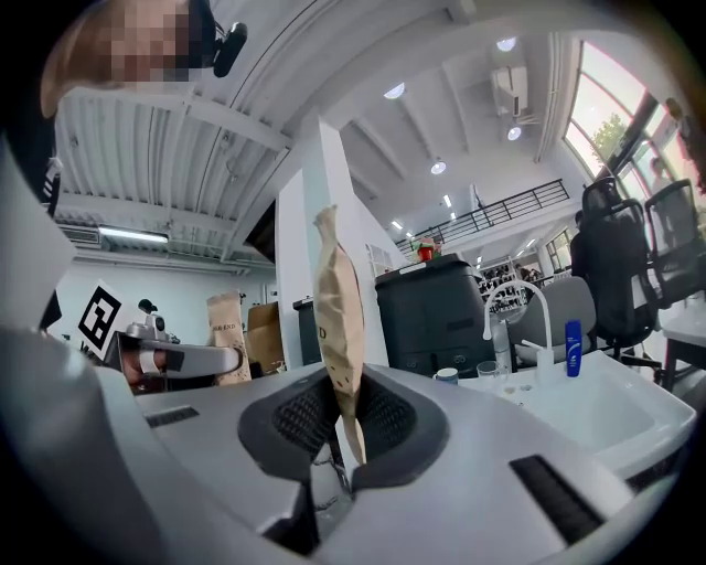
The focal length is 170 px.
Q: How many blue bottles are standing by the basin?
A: Just one.
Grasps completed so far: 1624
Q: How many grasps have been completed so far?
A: 1624 grasps.
Q: I'm trying to tell which is farther from the camera, the spot at pixel (x=503, y=265) or the cup seen at (x=446, y=375).
A: The spot at pixel (x=503, y=265)
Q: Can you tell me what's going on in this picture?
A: A gripper holds a tan paper bag upright in a bright, high-ceilinged workspace with a white sink, office chairs and a large dark bin nearby.
Q: Between the cup seen at (x=446, y=375) and the spot at pixel (x=314, y=233), how far is it, in feet?
A: 2.8 feet
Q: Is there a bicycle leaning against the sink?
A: No, there isn't.
Q: Between the spot at pixel (x=503, y=265) and the spot at pixel (x=236, y=278), what's the distance, in feet?
A: 27.3 feet
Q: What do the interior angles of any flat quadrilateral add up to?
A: They add up to 360 degrees.
